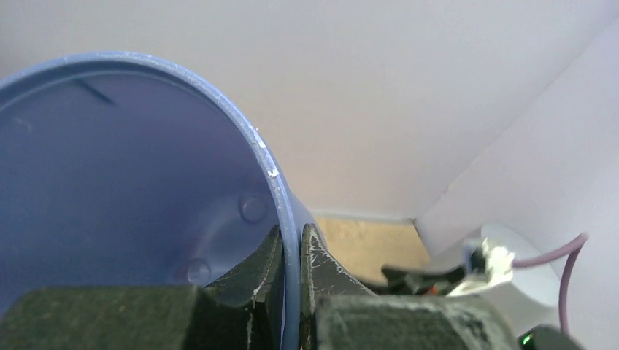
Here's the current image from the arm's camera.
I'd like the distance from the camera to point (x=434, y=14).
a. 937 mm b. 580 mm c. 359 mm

b.

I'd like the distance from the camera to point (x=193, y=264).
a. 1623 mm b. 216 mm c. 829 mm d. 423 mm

b.

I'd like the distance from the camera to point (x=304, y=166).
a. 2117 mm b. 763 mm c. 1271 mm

b.

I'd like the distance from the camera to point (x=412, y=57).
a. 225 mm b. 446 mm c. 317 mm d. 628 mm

d.

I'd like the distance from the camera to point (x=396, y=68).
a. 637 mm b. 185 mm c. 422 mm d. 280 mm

a.

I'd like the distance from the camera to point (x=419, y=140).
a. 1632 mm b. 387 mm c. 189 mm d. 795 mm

d.

